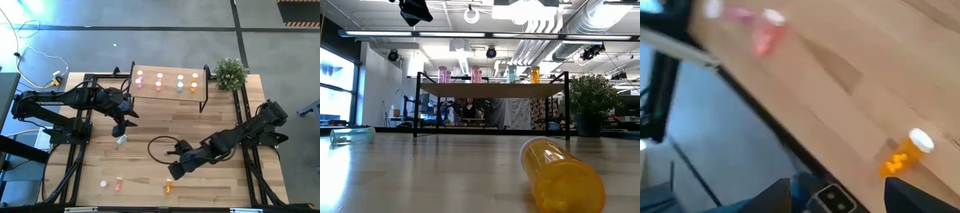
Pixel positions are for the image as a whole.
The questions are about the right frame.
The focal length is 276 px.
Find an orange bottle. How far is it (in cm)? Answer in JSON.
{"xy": [909, 154], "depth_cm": 29.2}
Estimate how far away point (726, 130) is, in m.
1.773
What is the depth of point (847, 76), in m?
0.330
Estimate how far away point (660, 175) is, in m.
2.503
